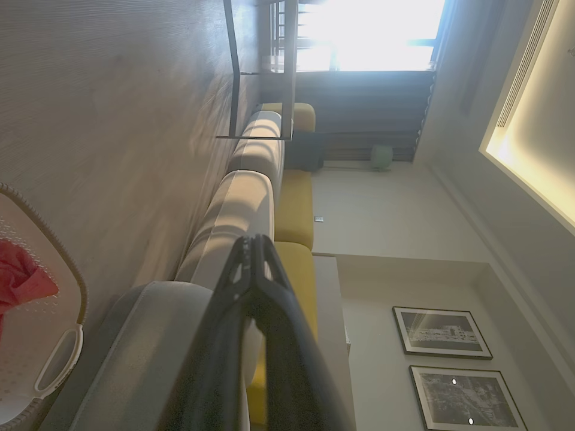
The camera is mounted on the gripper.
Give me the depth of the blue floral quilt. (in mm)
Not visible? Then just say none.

none

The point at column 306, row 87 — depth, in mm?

roughly 3931 mm

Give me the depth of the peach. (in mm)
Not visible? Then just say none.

none

